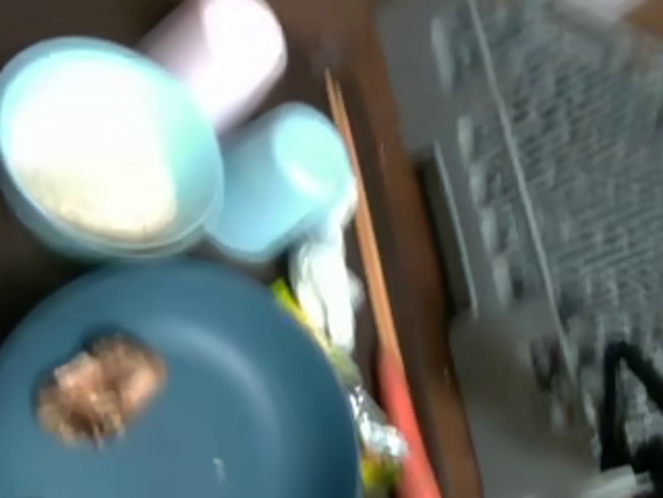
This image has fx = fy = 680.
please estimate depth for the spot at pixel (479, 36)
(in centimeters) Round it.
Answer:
55
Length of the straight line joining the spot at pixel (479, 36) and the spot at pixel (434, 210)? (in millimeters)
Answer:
145
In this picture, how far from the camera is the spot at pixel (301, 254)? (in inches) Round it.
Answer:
17
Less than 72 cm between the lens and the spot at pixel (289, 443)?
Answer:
yes
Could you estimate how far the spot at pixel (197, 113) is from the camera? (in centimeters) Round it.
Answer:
41
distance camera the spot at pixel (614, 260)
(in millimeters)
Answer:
627
